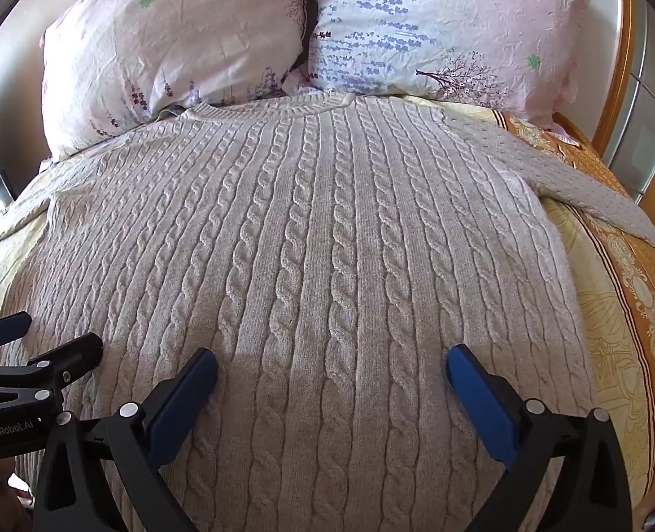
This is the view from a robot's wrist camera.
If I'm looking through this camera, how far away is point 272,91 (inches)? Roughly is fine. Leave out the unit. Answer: 13
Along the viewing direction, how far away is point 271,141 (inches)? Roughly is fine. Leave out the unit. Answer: 9
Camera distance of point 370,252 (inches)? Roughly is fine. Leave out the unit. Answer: 6
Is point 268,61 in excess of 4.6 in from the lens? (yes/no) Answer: Yes.
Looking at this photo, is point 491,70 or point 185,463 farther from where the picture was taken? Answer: point 491,70
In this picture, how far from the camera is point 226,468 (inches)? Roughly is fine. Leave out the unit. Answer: 3
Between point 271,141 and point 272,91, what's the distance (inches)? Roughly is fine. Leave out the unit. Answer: 6
